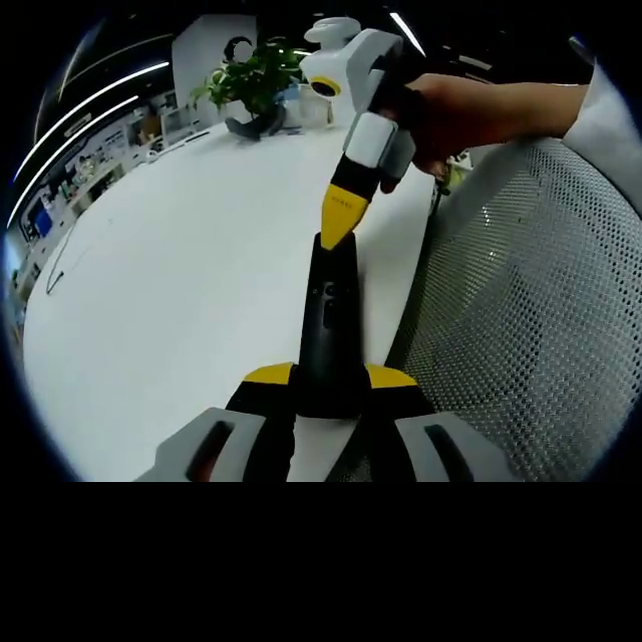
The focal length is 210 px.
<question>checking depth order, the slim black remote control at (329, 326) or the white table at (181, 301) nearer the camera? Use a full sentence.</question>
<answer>Of the slim black remote control at (329, 326) and the white table at (181, 301), the lower depth value goes to the slim black remote control.</answer>
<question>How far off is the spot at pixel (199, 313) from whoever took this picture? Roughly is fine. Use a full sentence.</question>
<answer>The spot at pixel (199, 313) has a depth from the camera of 15 centimeters.</answer>
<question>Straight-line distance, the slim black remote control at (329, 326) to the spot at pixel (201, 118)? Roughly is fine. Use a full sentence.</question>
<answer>The segment joining the slim black remote control at (329, 326) and the spot at pixel (201, 118) has a length of 312 centimeters.</answer>
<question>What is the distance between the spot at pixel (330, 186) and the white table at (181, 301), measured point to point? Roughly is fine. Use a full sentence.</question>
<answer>The real-world distance between the spot at pixel (330, 186) and the white table at (181, 301) is approximately 16 centimeters.</answer>
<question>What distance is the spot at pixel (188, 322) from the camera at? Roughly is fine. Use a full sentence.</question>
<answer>From the lens, the spot at pixel (188, 322) is about 14 centimeters away.</answer>
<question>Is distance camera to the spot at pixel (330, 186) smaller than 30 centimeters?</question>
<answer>yes</answer>
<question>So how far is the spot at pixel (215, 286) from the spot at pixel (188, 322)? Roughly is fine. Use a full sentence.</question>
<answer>The real-world distance between the spot at pixel (215, 286) and the spot at pixel (188, 322) is approximately 4 centimeters.</answer>
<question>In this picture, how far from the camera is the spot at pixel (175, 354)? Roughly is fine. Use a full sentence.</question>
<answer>The estimated depth of the spot at pixel (175, 354) from the camera is 12 centimeters.</answer>
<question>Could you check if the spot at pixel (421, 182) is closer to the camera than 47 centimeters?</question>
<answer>yes</answer>
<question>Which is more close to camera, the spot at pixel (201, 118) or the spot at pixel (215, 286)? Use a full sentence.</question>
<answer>In the comparison between the spot at pixel (201, 118) and the spot at pixel (215, 286), the closer to the camera is the spot at pixel (215, 286).</answer>
